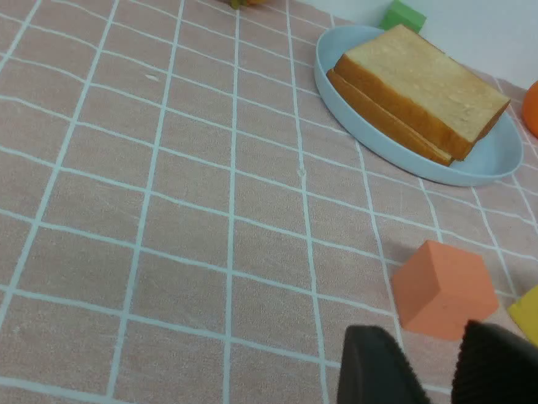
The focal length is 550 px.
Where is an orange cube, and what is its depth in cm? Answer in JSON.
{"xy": [440, 294], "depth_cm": 28.1}
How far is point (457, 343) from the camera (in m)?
0.309
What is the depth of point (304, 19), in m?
0.569
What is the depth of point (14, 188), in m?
0.286
